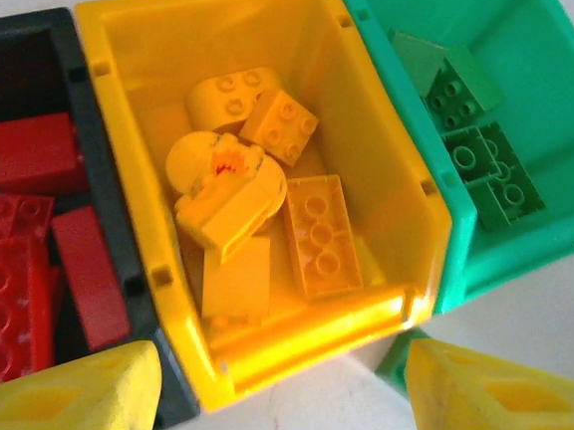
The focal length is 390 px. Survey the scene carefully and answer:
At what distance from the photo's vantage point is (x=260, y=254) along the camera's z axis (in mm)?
189

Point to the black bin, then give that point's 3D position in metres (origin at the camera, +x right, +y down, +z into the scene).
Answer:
(117, 226), at (-0.061, 0.004, 0.140)

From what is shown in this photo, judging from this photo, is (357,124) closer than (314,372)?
Yes

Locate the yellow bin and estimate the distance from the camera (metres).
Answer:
(256, 27), 0.199 metres

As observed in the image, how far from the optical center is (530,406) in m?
0.071

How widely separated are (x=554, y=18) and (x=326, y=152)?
0.457 ft

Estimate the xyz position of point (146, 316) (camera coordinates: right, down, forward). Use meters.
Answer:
(-0.048, 0.035, 0.133)

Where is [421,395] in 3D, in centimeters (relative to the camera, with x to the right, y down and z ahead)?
(2.9, 4.0, 8.6)

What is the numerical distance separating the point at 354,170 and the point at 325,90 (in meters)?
0.046

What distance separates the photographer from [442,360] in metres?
0.078

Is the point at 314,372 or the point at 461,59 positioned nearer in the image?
the point at 314,372

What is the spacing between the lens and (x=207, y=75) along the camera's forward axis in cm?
22.0

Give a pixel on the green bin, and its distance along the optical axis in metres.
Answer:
(406, 17), 0.239 metres

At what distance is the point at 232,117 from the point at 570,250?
20.7cm

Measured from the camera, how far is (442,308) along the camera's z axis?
19.8 centimetres

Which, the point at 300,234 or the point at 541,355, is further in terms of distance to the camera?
the point at 541,355

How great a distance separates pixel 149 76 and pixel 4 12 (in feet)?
0.428

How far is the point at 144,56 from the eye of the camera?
188 millimetres

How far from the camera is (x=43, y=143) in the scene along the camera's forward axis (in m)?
0.186

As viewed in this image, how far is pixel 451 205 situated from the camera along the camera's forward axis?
165 millimetres
